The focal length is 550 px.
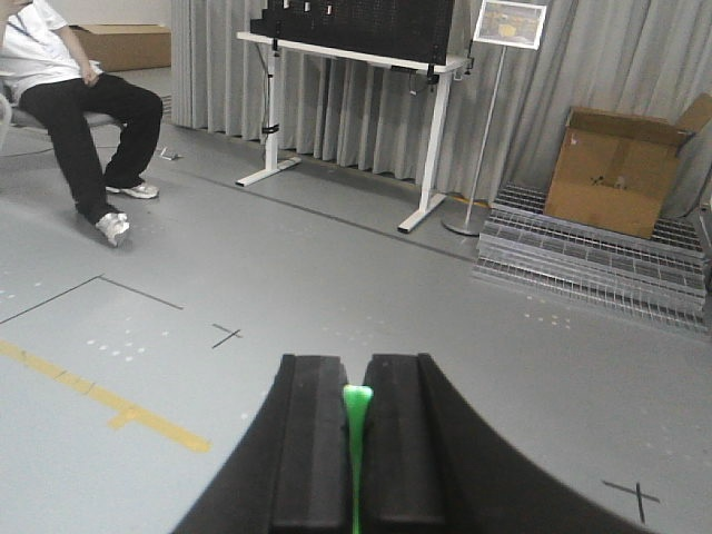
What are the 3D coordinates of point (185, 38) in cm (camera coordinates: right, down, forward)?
(-118.3, -146.7, 383.7)

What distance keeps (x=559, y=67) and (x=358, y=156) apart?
1279mm

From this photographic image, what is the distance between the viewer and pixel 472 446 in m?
0.085

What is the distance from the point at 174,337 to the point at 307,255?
796 mm

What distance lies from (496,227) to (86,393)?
1.870 m

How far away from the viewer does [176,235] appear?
250.2 centimetres

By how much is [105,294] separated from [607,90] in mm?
2631

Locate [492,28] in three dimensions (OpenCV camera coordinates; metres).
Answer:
(0.623, -1.013, 2.530)

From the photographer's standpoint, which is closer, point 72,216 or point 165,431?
point 165,431

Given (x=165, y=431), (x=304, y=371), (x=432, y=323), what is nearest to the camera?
(x=304, y=371)

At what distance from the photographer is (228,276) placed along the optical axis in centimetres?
221.7

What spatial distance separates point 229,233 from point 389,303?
88.6 centimetres

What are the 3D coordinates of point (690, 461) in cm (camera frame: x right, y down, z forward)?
(95.0, 60.3, 157.4)

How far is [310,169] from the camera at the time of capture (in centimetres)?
356.0

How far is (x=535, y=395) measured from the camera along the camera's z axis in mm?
1763

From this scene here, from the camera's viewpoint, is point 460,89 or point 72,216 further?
point 460,89

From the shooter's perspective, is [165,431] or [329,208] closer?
[165,431]

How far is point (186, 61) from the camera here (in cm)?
389.6

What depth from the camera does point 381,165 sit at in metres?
3.514

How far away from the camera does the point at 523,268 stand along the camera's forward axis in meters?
2.530

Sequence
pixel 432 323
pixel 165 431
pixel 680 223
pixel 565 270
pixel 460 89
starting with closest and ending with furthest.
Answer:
1. pixel 165 431
2. pixel 432 323
3. pixel 565 270
4. pixel 680 223
5. pixel 460 89

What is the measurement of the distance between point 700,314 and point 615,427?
0.942m

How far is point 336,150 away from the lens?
11.945 ft
